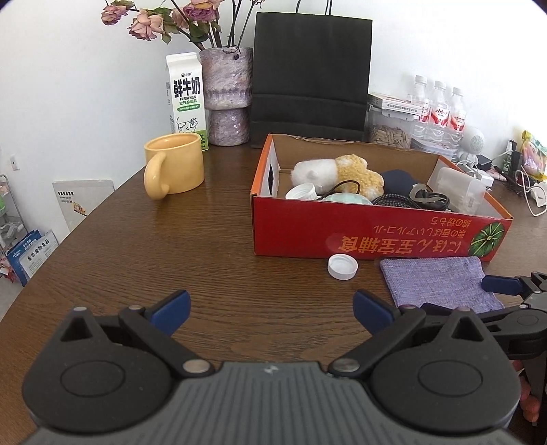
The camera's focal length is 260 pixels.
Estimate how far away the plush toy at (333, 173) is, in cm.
36.6
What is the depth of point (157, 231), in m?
0.303
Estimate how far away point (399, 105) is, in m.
0.434
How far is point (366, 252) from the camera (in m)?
0.254
